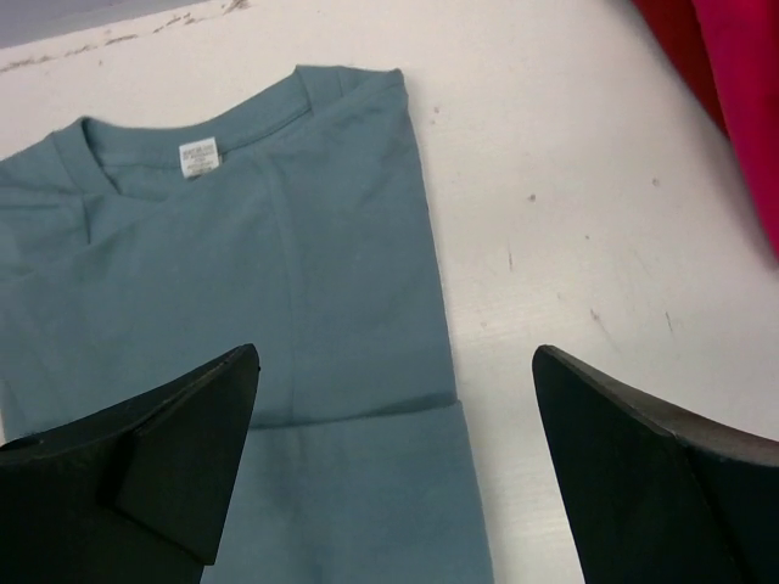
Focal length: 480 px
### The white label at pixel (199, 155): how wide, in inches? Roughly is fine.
1 in

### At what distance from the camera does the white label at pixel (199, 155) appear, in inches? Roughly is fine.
12 in

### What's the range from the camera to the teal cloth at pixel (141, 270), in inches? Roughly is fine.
12 in

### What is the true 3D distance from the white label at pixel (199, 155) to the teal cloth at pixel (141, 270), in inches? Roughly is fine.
3 in

